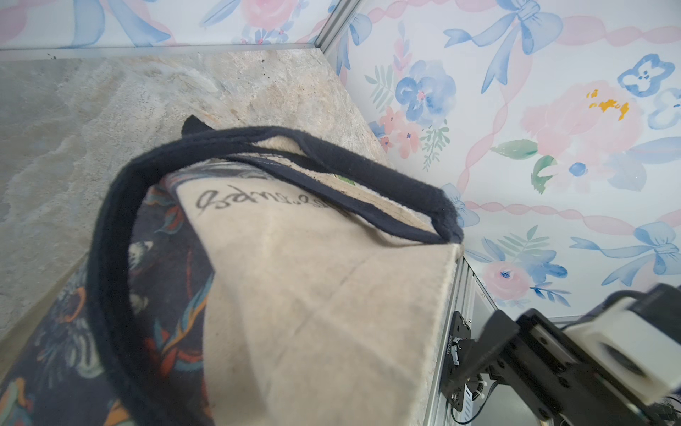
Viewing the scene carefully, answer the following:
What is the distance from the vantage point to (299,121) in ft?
1.550

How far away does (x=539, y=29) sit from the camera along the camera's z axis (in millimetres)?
457

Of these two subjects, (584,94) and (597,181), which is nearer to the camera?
(584,94)

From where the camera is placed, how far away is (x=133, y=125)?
0.281m

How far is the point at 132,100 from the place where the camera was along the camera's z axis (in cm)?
28.9

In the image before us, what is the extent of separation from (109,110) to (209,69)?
6.27 inches

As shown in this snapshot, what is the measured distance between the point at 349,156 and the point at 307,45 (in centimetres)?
62.8

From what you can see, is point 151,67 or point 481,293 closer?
point 151,67

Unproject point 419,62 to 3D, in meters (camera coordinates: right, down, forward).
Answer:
(0.201, -0.349, 0.576)

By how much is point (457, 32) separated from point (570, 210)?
1.530ft

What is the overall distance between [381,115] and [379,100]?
0.036 metres

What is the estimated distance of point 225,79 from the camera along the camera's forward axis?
1.277ft

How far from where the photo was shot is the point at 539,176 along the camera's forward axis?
1.836ft

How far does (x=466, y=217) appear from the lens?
68.8 cm

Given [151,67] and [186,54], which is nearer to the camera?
[151,67]

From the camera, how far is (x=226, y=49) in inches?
16.36

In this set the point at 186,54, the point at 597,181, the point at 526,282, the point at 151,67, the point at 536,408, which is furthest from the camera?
the point at 526,282

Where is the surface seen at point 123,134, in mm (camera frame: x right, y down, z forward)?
(-243, -87, 271)

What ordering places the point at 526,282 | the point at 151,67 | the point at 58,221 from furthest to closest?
the point at 526,282
the point at 151,67
the point at 58,221

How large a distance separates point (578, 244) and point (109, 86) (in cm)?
93.9

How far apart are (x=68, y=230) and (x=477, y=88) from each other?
71.5 cm

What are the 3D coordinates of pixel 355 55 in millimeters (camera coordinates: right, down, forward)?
(52, -402, 636)

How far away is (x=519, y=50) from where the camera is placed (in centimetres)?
48.4
